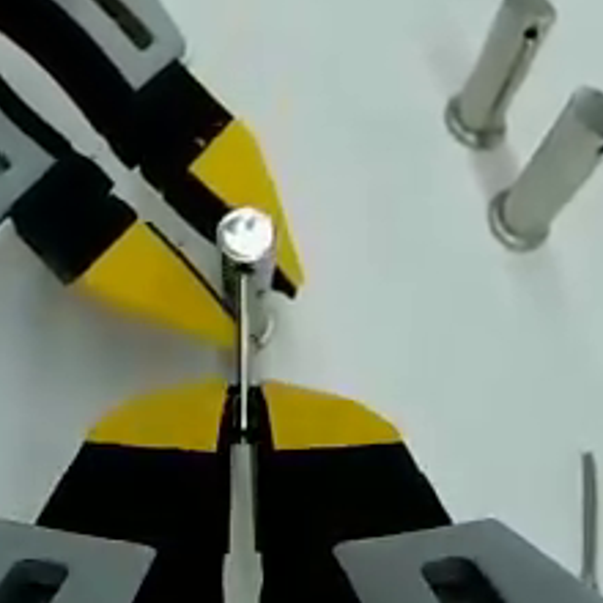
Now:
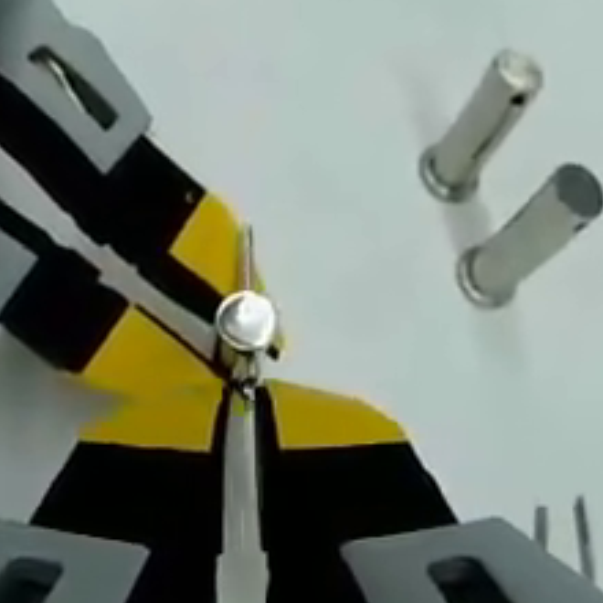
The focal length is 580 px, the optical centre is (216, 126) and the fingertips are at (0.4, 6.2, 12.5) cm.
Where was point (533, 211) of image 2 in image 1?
[556, 140]
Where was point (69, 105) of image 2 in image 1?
[109, 27]
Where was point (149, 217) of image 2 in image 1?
[174, 137]
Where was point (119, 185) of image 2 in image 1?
[148, 102]
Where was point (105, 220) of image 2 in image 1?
[131, 138]
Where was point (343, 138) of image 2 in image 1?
[367, 91]
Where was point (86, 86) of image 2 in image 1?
[126, 11]
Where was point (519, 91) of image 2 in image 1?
[531, 24]
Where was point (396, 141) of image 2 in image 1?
[418, 91]
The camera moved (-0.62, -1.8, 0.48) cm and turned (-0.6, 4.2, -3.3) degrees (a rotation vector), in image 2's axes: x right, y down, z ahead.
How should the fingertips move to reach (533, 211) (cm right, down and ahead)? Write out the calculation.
In image 1: (556, 140)
Lens distortion: too large to triangulate
Depth by eye ≈ 15.7 cm
Right of the camera ≈ 9.7 cm
Down from the camera ≈ 2.6 cm
From the fingertips = (right, down, depth) - fingertips = (9.7, 2.6, 15.7) - (0.4, 6.2, 12.5) = (9.3, -3.6, 3.2) cm
Would closing now pinch that exact spot? no
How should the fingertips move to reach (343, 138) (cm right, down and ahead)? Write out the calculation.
In image 1: (367, 91)
Lens distortion: small
Without the rotation = (367, 91) rotated by (0.6, -4.2, 3.3) degrees = (324, 93)
Parallax in y = 93 - 138 = -45 px
Pixels from centre = 93 - 126 = -33 px
Depth = (focal length × move down - pixels from centre × move ahead) / parallax = (580 × (-1.8) - (-33) × 0.48) / (-45) = (-1044 - (-15.84)) / (-45) = -1028.16 / (-45) = 22.8 cm
Right of the camera = (x - centre x) × depth / focal length = (343 - 216) × 22.8 / 580 = 5.0 cm
Down from the camera = (y - centre y) × depth / focal length = (138 - 126) × 22.8 / 580 = 0.5 cm
From the fingertips = (right, down, depth) - fingertips = (5.0, 0.5, 22.8) - (0.4, 6.2, 12.5) = (4.6, -5.7, 10.3) cm
Would closing now pinch that exact spot? no
